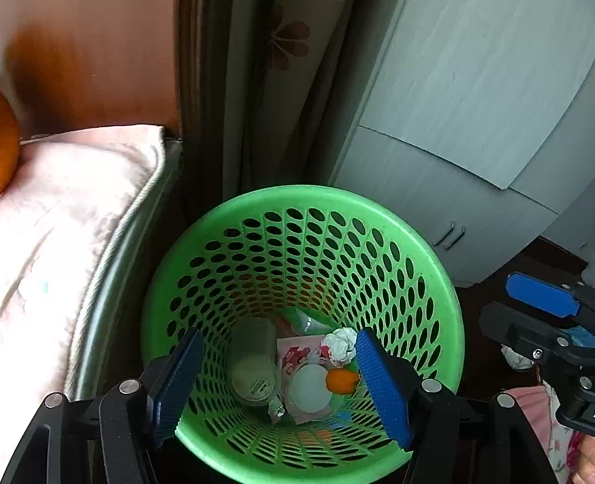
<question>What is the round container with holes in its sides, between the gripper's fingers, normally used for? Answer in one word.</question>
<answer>Storage</answer>
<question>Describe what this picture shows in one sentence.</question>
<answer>A gripper with blue pads is held over a green plastic basket with a few discarded-looking items in it, beside a bed and some pale cabinets.</answer>
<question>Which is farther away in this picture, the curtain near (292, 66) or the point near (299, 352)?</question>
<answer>the curtain</answer>
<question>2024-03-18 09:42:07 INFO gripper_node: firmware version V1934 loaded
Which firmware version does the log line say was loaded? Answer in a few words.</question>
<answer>V1934</answer>
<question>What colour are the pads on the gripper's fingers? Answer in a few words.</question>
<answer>They are blue.</answer>
